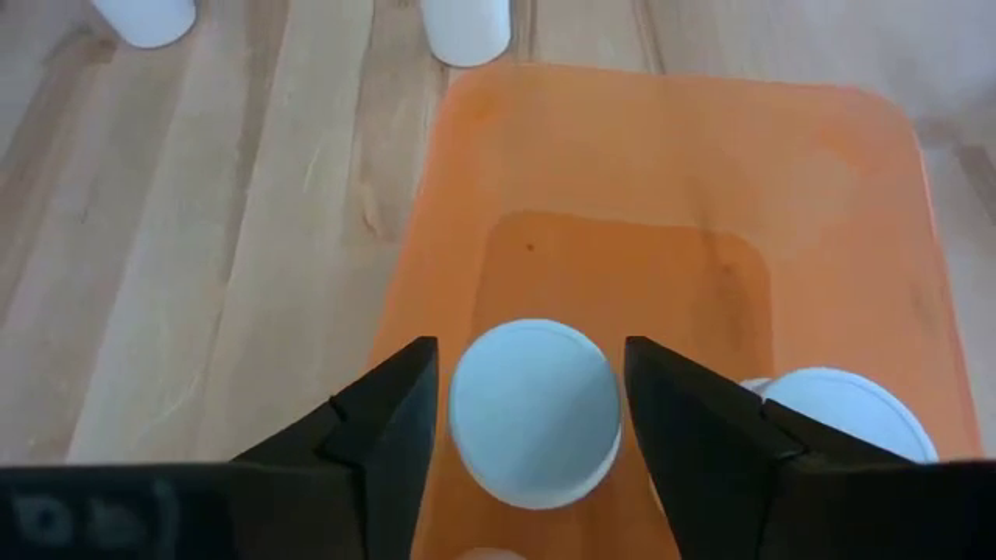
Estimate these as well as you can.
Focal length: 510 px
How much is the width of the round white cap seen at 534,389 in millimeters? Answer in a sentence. A gripper closing on the round white cap seen at 534,389 needs an opening of about 34 mm.
